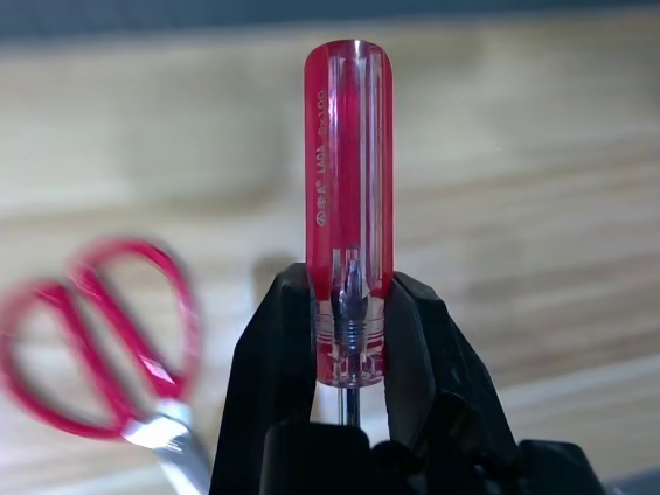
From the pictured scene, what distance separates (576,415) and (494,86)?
0.627 ft

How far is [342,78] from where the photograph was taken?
11.6 cm

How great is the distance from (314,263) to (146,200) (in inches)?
6.01

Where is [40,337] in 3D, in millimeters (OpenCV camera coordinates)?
(-136, 42, 210)

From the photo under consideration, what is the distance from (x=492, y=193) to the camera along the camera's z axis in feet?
0.86

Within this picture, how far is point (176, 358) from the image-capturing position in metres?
0.21

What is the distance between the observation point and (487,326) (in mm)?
236

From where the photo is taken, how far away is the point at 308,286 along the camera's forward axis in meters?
0.11

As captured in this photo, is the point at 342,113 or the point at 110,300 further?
the point at 110,300

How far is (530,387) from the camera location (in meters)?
0.23

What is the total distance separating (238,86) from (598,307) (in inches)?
9.17

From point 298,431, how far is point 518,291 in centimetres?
20.9

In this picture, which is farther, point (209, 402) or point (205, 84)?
point (205, 84)

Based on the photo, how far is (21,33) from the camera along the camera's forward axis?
25.1 cm

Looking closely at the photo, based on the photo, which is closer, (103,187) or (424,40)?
(103,187)

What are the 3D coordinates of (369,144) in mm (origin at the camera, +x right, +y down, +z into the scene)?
(10, -26, 117)

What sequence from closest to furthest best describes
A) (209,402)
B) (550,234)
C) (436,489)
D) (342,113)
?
(436,489)
(342,113)
(209,402)
(550,234)

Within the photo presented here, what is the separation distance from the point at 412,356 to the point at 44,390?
0.19 metres

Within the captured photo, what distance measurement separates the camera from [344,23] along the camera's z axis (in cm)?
29.1

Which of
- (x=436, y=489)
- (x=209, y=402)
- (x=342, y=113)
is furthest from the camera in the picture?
(x=209, y=402)

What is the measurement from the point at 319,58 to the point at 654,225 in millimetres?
242

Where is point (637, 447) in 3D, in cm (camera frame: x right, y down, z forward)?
(15.0, 9.8, 22.6)

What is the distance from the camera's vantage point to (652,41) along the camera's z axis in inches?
12.21
